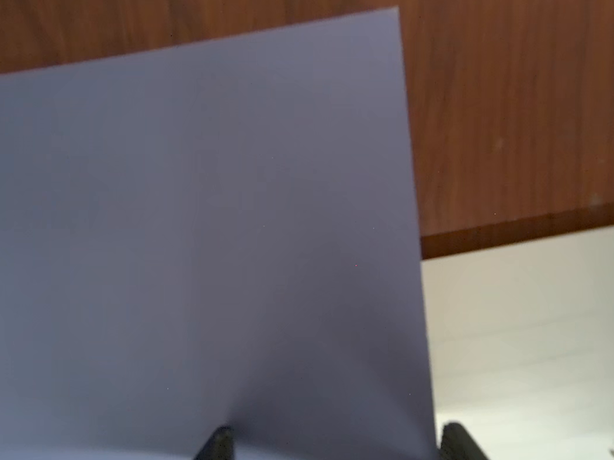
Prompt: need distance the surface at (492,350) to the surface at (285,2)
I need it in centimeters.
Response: Just about 9.5 centimeters.

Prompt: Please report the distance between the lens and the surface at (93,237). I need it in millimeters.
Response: The camera is 92 millimeters from the surface at (93,237).

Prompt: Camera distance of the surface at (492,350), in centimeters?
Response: Maybe 10.3 centimeters.

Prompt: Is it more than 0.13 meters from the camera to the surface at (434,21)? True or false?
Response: false

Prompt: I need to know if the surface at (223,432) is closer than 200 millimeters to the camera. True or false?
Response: true

